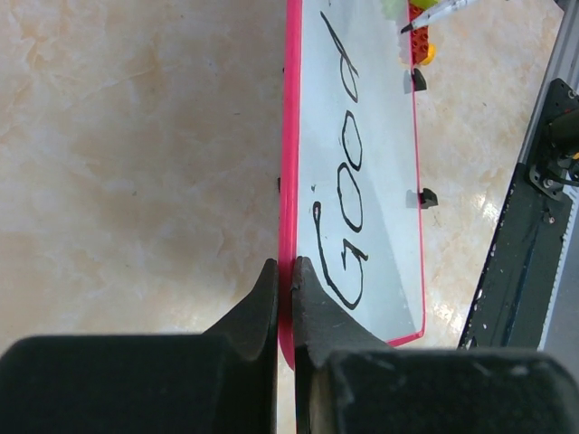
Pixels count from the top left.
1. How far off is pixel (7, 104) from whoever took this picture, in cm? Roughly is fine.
~32 cm
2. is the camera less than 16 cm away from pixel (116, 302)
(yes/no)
No
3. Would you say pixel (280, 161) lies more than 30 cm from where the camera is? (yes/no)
Yes
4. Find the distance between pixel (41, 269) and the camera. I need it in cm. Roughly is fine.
~31 cm
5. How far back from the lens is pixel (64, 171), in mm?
~328 mm
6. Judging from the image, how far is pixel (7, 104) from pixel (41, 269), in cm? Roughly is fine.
~14 cm
